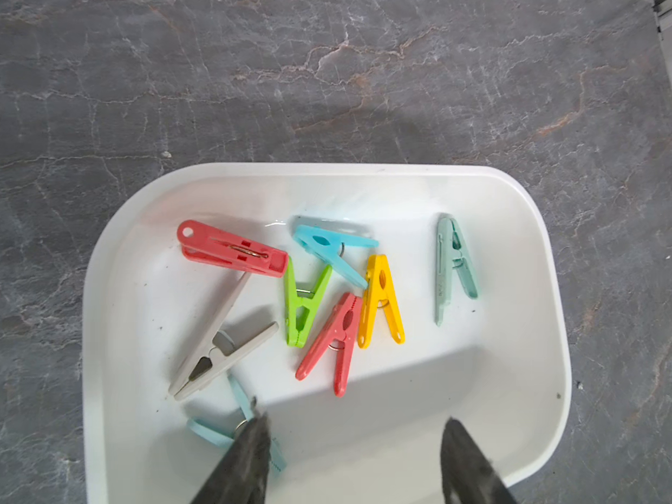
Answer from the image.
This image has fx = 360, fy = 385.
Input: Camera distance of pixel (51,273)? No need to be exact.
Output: 182 millimetres
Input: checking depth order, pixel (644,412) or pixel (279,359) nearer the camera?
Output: pixel (279,359)
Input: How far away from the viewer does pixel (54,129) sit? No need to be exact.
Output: 186 millimetres
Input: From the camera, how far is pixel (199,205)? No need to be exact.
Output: 174 millimetres
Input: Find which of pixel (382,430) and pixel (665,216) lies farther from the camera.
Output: pixel (665,216)
